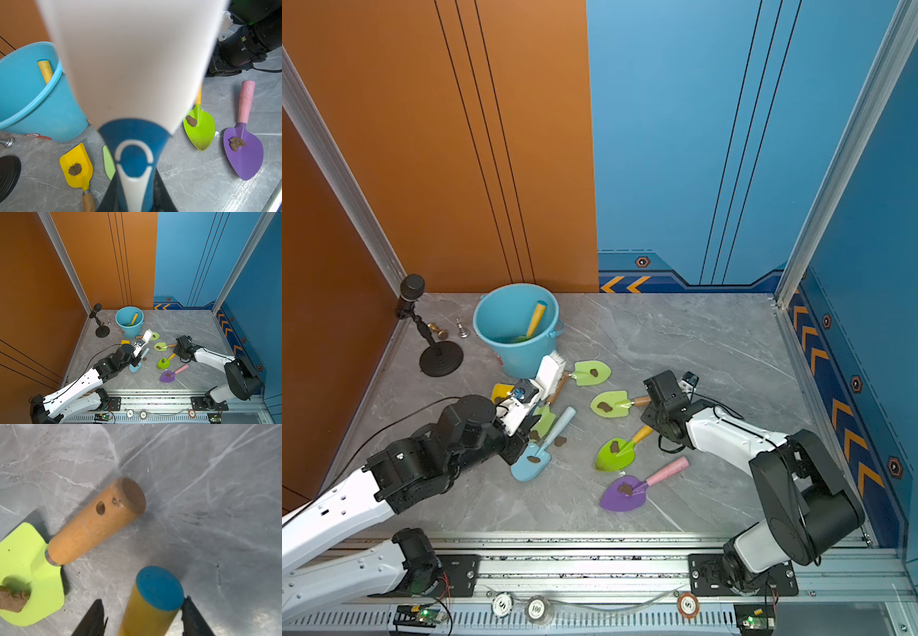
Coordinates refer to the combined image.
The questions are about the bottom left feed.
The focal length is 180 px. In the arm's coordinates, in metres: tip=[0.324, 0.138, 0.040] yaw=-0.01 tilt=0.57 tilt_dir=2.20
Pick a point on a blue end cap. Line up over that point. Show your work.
Blue end cap: at (159, 589)
Spot straight below the gripper: (144, 609)
Offset right in the picture ≈ 0.009 m
Offset up in the picture ≈ 0.014 m
Picture right, in the arm's axes = (cos(yaw), sin(yaw)) = (cos(-0.01), sin(-0.01)) = (1.000, -0.010)
Picture up, in the arm's axes = (-sin(yaw), cos(yaw)) = (0.010, 1.000)
Move = offset right × picture right + offset up × picture up = 0.009 × (1.000, -0.010) + 0.014 × (0.010, 1.000) = (0.009, 0.014) m
Goal = tip + move = (0.324, 0.138) + (0.009, 0.014) = (0.333, 0.152) m
Length of the move = √(0.009² + 0.014²) = 0.017 m
Already lined up (within 0.02 m)? 0.017 < 0.02, so yes
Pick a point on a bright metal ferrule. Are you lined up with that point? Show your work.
Bright metal ferrule: at (51, 561)
Spot straight below the gripper: (144, 609)
Offset right in the picture ≈ -0.075 m
Offset up in the picture ≈ 0.013 m
Picture right, in the arm's axes = (cos(yaw), sin(yaw)) = (cos(-0.01), sin(-0.01)) = (1.000, -0.010)
Picture up, in the arm's axes = (-sin(yaw), cos(yaw)) = (0.010, 1.000)
Move = offset right × picture right + offset up × picture up = -0.075 × (1.000, -0.010) + 0.013 × (0.010, 1.000) = (-0.075, 0.014) m
Goal = tip + move = (0.324, 0.138) + (-0.075, 0.014) = (0.249, 0.152) m
Length of the move = √((-0.075)² + 0.014²) = 0.076 m
Lined up (within 0.02 m)? 0.076 ≥ 0.02, so no
